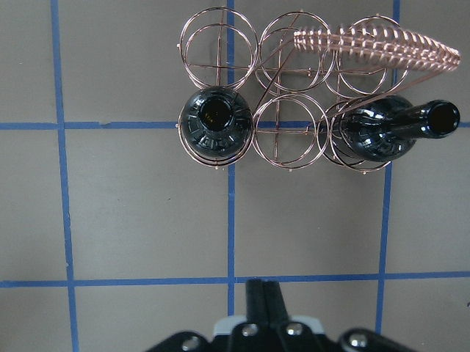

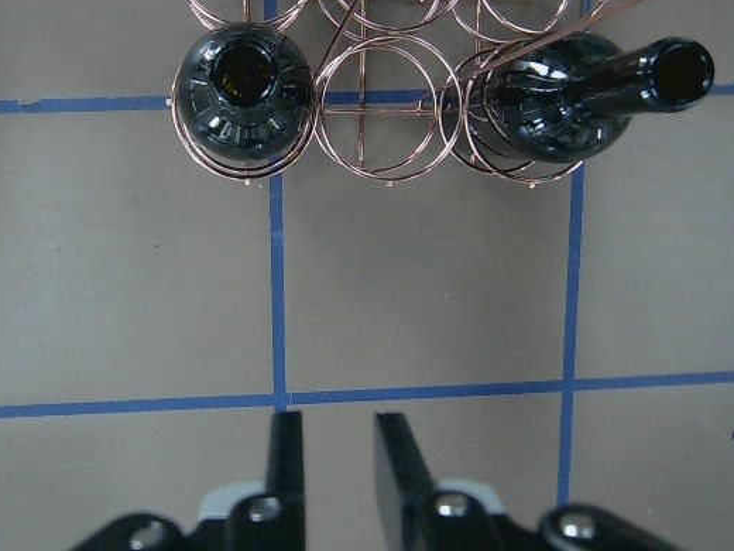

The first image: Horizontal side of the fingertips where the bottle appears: right
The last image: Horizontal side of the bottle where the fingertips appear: right
